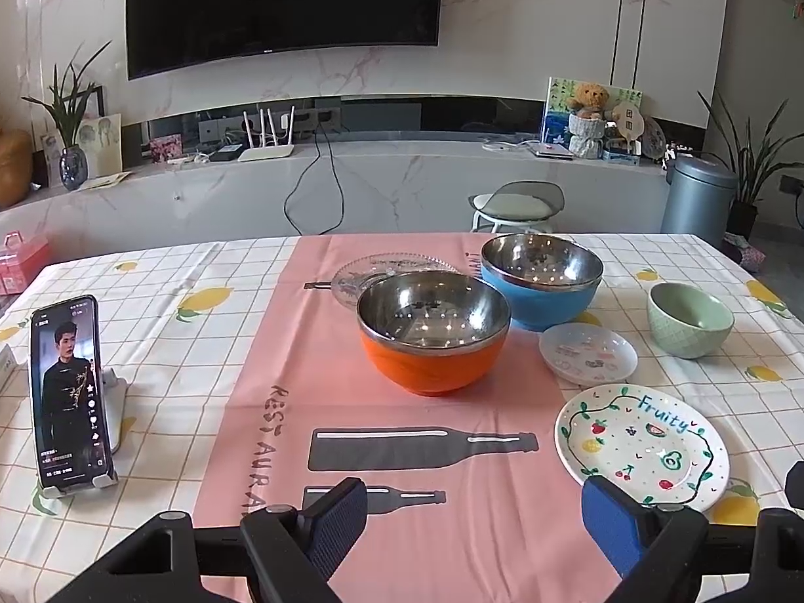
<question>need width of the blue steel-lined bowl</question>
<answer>11.0 cm</answer>
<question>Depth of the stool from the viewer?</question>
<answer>133.0 cm</answer>
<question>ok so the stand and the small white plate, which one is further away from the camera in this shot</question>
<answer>The small white plate</answer>
